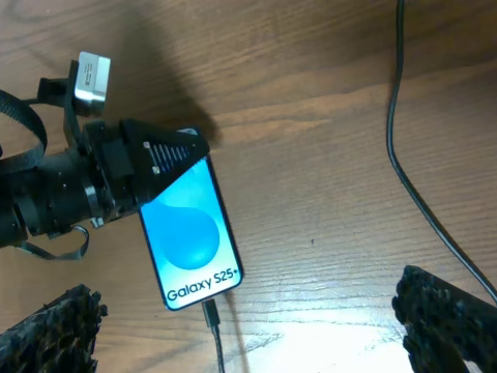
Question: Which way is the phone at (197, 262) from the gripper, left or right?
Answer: Horizontally, the phone is offset from the gripper to the left.

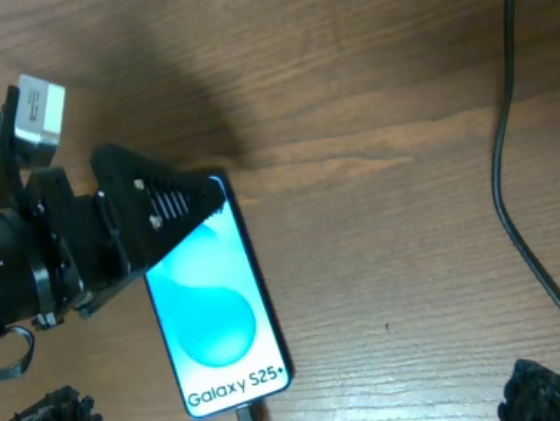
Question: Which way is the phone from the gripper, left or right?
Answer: Horizontally, the phone is offset from the gripper to the left.

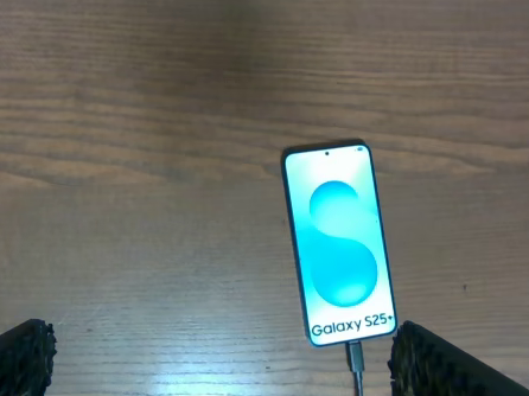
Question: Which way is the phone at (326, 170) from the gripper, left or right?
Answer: Horizontally, the phone is offset from the gripper to the right.

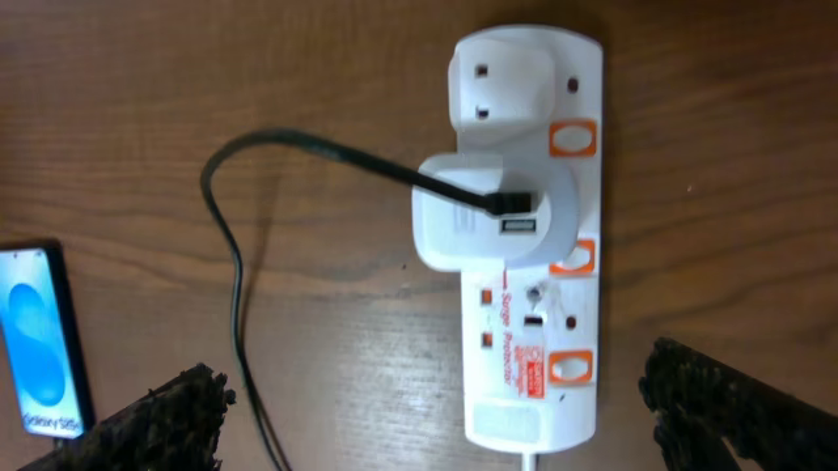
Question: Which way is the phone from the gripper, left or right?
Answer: Horizontally, the phone is offset from the gripper to the left.

